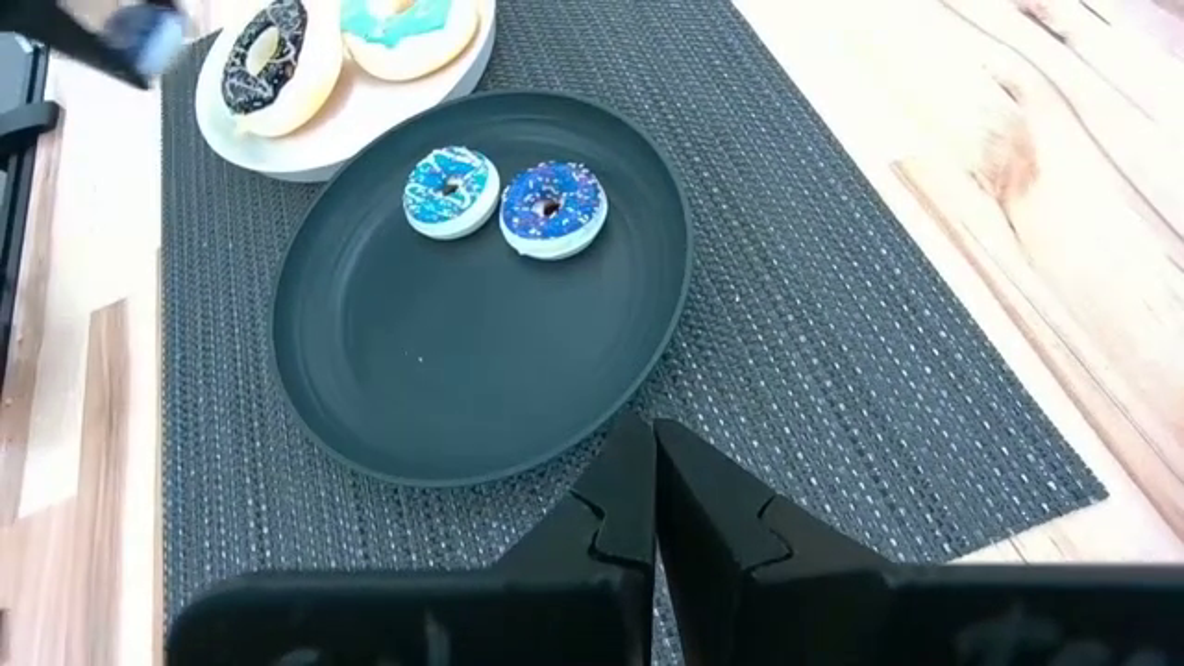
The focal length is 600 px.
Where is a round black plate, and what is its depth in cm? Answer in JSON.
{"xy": [467, 352], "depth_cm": 26.9}
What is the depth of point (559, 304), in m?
0.267
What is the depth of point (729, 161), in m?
0.289
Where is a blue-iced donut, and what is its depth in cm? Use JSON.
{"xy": [552, 197], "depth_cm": 28.0}
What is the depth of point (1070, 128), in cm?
25.7
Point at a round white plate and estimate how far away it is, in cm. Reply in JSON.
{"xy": [372, 104], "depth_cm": 35.4}
